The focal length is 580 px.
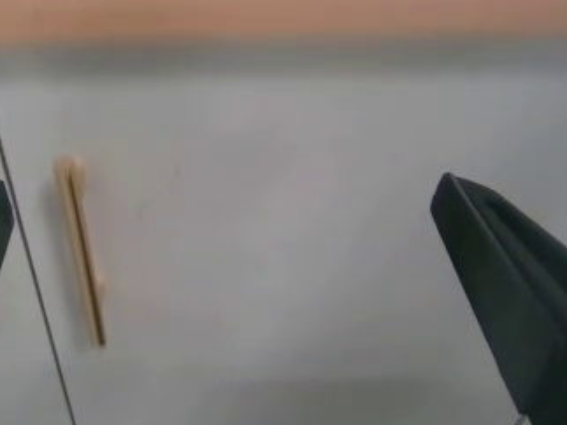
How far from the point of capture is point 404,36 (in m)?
0.250

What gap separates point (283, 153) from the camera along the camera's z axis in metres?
0.283

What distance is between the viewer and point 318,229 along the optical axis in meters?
0.326

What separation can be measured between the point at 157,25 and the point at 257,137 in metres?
0.076

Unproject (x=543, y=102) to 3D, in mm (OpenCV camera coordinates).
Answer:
(119, -51, 291)

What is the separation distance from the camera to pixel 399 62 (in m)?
0.260

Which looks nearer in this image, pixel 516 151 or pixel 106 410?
pixel 516 151

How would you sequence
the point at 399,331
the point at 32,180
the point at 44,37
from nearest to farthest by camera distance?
1. the point at 44,37
2. the point at 32,180
3. the point at 399,331

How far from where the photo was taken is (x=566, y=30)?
259mm

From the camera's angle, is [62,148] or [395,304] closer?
[62,148]

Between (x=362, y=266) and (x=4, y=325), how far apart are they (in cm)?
22.6

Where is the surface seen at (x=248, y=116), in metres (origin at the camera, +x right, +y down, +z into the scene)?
(-0.017, -0.044, 0.265)

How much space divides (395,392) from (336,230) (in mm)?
202

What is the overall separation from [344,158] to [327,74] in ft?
0.165

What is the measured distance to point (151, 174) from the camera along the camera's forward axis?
278 mm

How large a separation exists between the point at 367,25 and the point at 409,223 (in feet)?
0.436

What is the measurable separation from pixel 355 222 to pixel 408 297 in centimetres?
8.6

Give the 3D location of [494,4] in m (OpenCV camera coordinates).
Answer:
(0.080, -0.081, 0.239)

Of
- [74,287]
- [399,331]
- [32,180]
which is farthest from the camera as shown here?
[399,331]

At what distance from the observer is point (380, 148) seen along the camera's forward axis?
29.3 centimetres

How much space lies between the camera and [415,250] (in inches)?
13.85

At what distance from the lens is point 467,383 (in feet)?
1.564

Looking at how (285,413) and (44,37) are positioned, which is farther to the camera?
(285,413)
